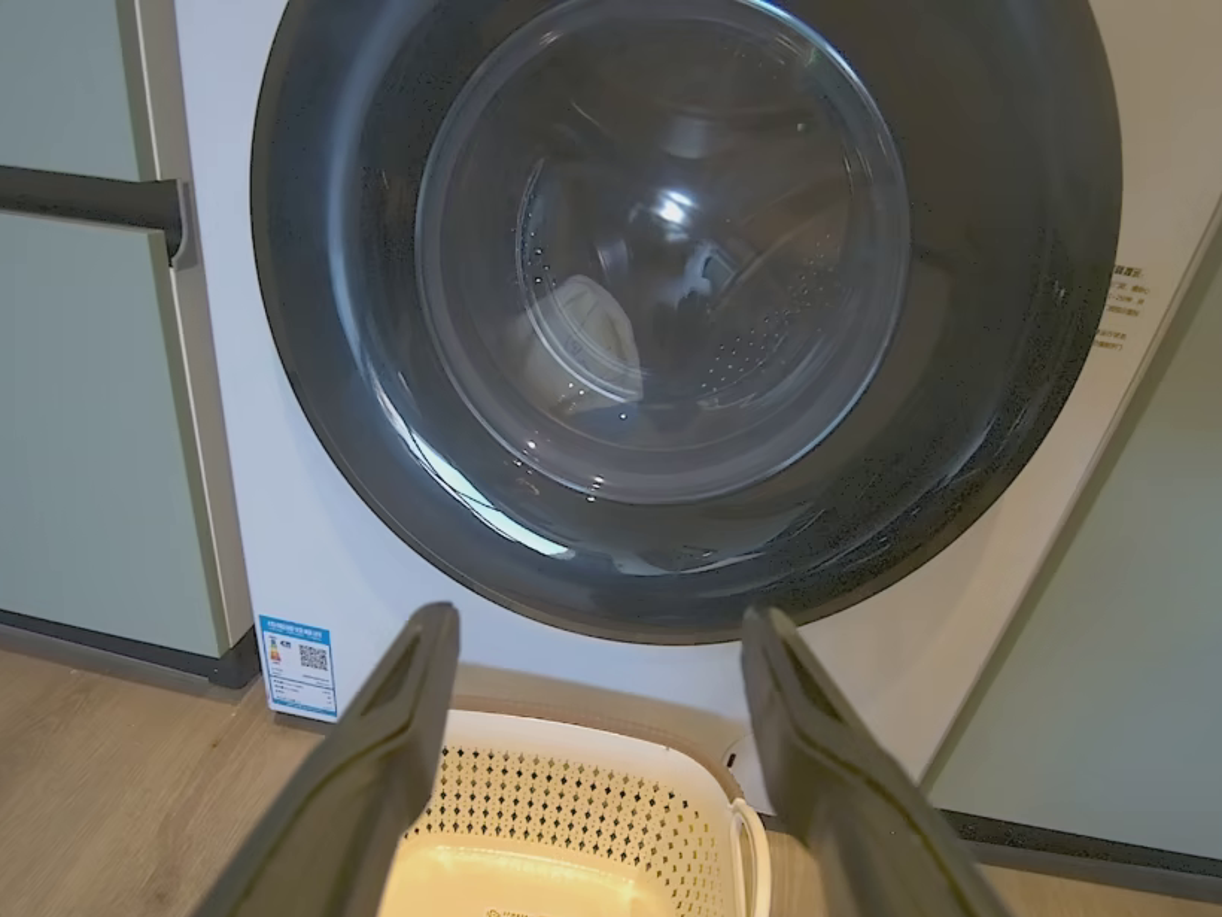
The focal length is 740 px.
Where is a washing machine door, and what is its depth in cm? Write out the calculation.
Location: (987, 300)
Endpoints: (268, 322), (1099, 322)
Size in the image = 1099 - 268 = 831 px
True size ~ 48.5 cm
Depth = focal length * true size / size in the image = 740 * 48.5 / 831 = 43.2 cm
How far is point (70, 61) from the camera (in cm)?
44.8
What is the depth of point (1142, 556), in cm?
50.3
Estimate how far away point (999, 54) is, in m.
0.345
